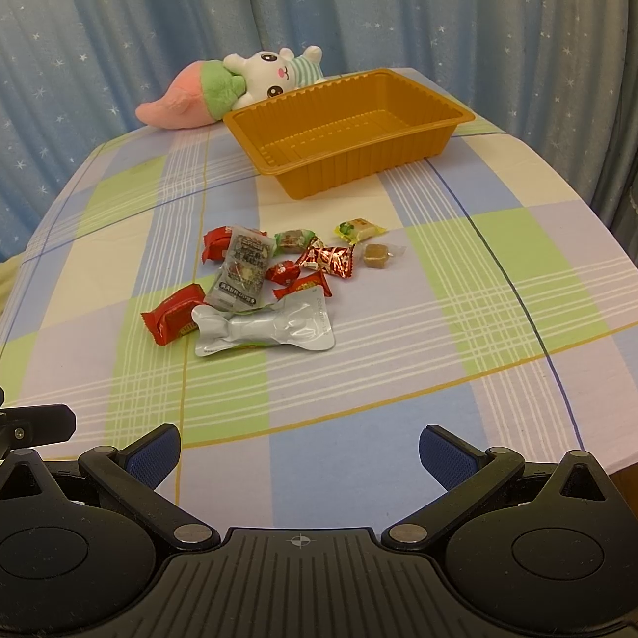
### Split the photo with one vertical cut so the red packet near 170,319 and the silver pouch land in different parts: is the red packet near 170,319 in the left or right part?
left

### Turn the picture a quarter turn counterclockwise: would the silver pouch be above or below the red packet near 170,319?
above

